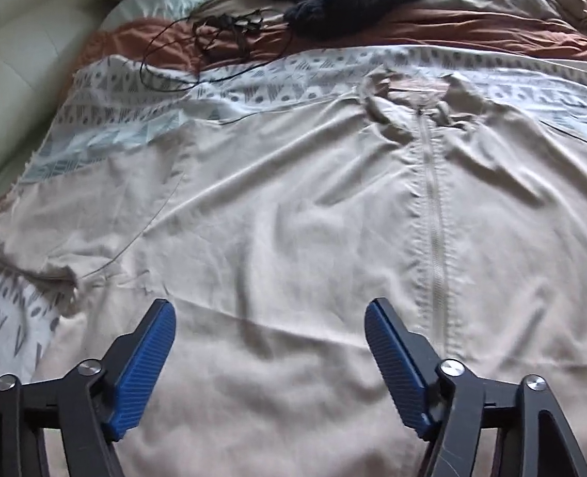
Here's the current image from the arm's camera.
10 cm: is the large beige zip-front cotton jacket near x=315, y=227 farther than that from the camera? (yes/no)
Yes

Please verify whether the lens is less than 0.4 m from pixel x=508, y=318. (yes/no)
Yes

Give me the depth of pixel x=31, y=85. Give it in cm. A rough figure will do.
Estimated at 61 cm.

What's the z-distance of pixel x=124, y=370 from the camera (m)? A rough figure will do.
0.07 m.

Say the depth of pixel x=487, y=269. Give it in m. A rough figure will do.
Pixel x=487, y=269 sits about 0.24 m away.

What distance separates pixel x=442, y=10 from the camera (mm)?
Maybe 533 mm.

